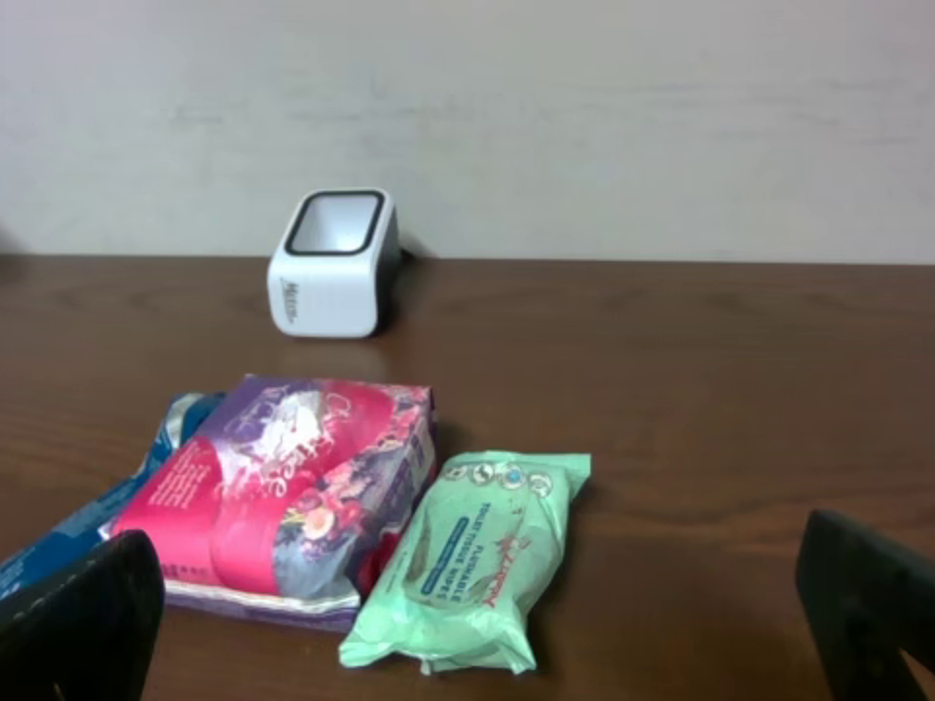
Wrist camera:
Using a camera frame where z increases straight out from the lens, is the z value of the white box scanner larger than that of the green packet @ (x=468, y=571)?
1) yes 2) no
1
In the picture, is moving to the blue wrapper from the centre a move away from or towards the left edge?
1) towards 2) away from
1
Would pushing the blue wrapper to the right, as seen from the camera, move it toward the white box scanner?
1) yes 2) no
1
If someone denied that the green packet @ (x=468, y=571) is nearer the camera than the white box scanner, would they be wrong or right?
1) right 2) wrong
2
